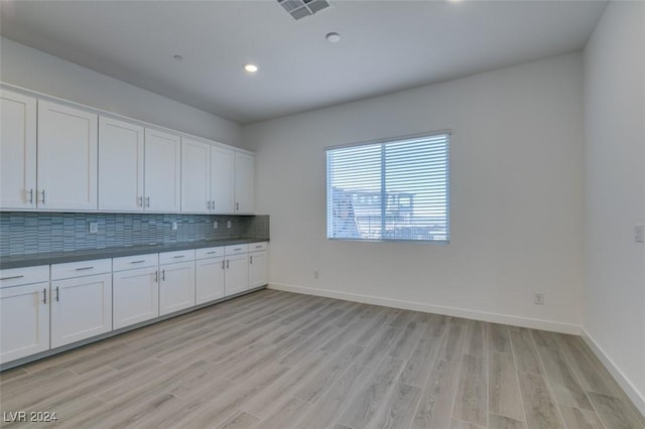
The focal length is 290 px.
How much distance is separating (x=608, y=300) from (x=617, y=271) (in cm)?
32

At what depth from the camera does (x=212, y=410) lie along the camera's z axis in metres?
1.86

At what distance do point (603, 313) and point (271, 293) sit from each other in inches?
157

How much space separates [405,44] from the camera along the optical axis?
113 inches

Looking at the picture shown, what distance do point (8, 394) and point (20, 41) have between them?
3.11 meters

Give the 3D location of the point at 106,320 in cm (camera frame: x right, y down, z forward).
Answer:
(-216, 106, 290)

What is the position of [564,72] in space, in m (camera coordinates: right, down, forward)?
(2.56, -1.50, 3.06)

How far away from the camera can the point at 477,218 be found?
3467mm

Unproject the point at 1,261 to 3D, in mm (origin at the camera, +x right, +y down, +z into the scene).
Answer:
(-2614, 382, 2363)

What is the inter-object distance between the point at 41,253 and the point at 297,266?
3.11 metres

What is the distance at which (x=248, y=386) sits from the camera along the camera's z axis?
2.13 metres

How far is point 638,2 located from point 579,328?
9.34ft

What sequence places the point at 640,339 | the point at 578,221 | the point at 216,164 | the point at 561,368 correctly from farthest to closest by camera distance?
the point at 216,164
the point at 578,221
the point at 561,368
the point at 640,339

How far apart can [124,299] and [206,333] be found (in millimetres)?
925

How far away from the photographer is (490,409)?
6.14 ft

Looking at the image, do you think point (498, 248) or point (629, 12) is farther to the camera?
point (498, 248)

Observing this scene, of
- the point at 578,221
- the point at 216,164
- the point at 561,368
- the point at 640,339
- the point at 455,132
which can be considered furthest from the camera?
the point at 216,164

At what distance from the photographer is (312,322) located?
343 centimetres

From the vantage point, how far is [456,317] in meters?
3.55

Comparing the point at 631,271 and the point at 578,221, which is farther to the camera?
the point at 578,221

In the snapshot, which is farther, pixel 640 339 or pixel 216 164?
pixel 216 164

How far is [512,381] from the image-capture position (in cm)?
219

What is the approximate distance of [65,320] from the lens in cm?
261
